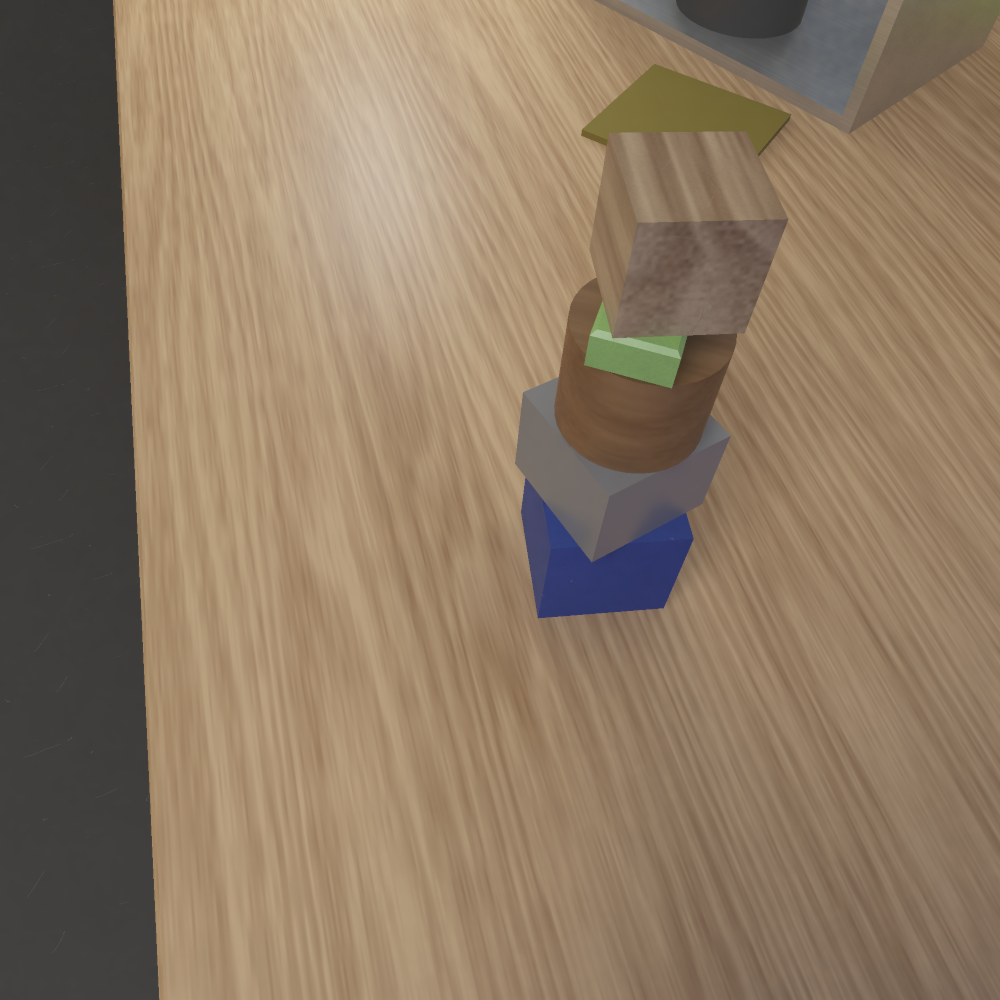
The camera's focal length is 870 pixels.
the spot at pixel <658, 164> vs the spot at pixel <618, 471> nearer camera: the spot at pixel <658, 164>
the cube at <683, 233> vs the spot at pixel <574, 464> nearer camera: the cube at <683, 233>
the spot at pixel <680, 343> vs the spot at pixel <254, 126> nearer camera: the spot at pixel <680, 343>
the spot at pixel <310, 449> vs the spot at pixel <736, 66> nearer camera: the spot at pixel <310, 449>
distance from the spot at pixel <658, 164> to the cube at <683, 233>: 2 centimetres
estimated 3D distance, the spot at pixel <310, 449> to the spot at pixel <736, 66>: 43 centimetres
